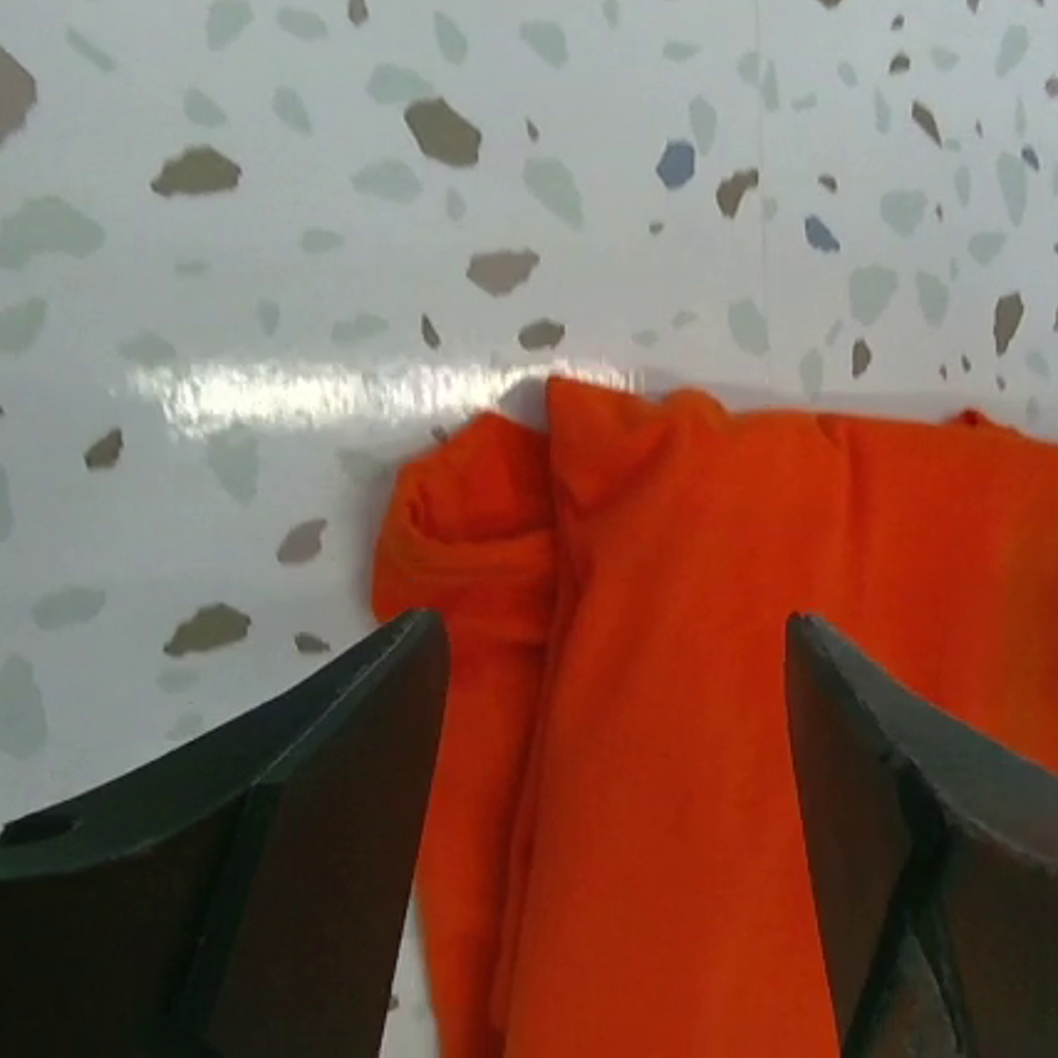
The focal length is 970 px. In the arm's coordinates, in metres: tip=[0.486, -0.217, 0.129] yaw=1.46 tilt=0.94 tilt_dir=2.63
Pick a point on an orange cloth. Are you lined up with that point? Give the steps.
Orange cloth: pixel (657, 935)
Spot straight below the gripper: (439, 571)
Error right in the image ~ 0.056 m
Error up in the image ~ -0.097 m
Image right, in the arm's axes = (cos(yaw), sin(yaw)) = (cos(1.46), sin(1.46)) = (0.111, 0.994)
Image up, in the arm's axes = (-sin(yaw), cos(yaw)) = (-0.994, 0.111)
Move = error right * image right + error up * image up = 0.056 * (0.111, 0.994) + (-0.097) * (-0.994, 0.111) = (0.103, 0.045) m
New position = tip + move = (0.486, -0.217) + (0.103, 0.045) = (0.589, -0.172) m
Length of the move = sqrt(0.103**2 + 0.045**2) = 0.112 m
Lined up (within 0.02 m)? 0.112 >= 0.02, so no
